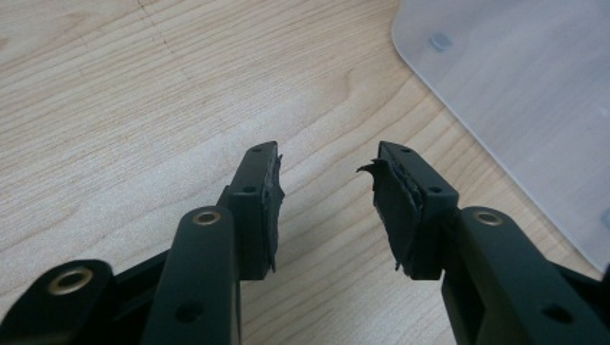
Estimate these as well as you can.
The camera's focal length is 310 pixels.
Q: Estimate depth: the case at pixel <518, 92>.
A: 6.4 inches from the camera.
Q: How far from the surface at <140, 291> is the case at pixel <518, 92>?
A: It comes to 7.5 inches.
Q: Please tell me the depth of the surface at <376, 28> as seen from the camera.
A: Depth: 6.7 inches.
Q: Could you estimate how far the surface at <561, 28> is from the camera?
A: Somewhere near 7.3 inches.
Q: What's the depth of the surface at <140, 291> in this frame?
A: Somewhere near 2.6 inches.
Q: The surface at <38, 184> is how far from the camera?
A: The surface at <38, 184> sits about 4.8 inches away.
